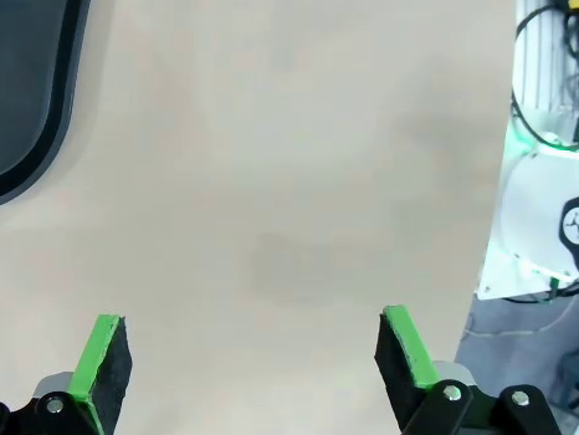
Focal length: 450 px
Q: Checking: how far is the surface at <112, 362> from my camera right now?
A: That's 4.5 in.
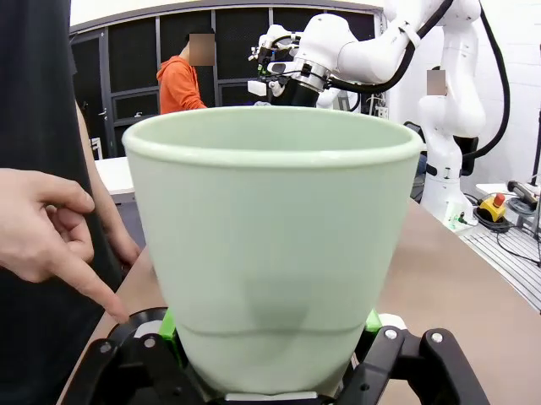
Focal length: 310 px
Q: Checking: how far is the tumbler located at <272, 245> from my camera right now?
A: That's 2.4 in.
